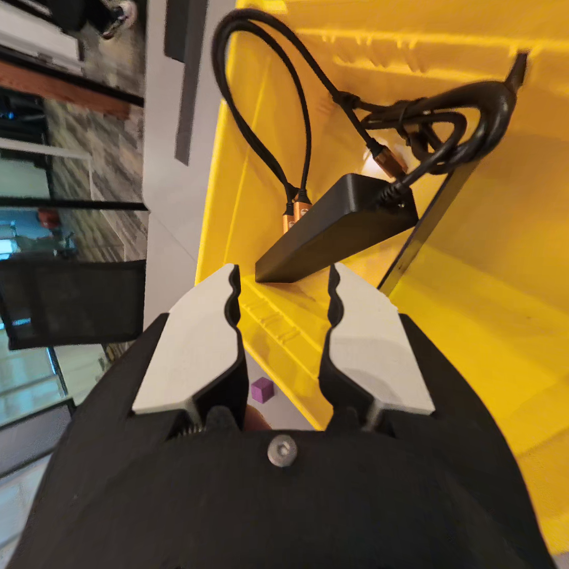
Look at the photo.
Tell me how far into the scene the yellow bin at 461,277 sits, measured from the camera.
17 centimeters
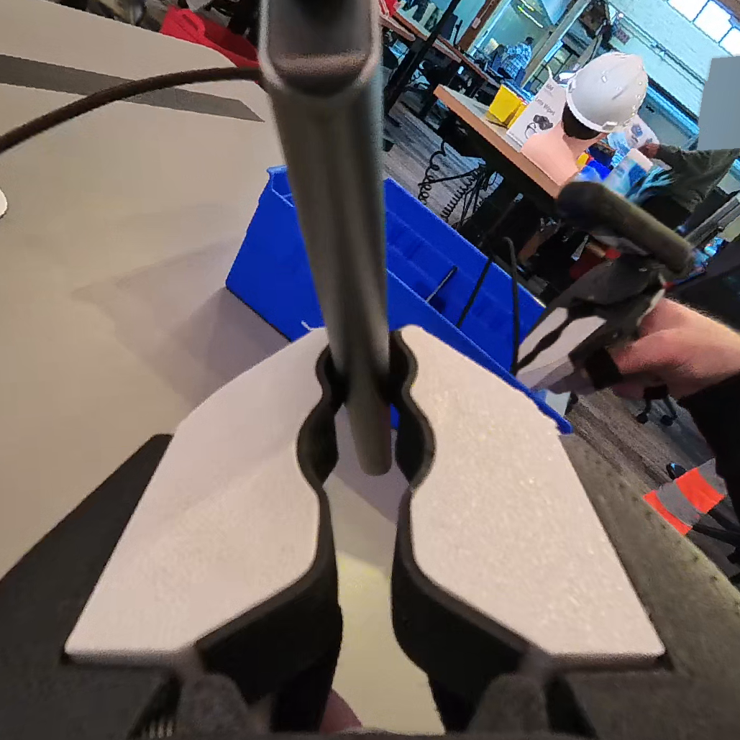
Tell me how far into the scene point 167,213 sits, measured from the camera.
49 centimeters
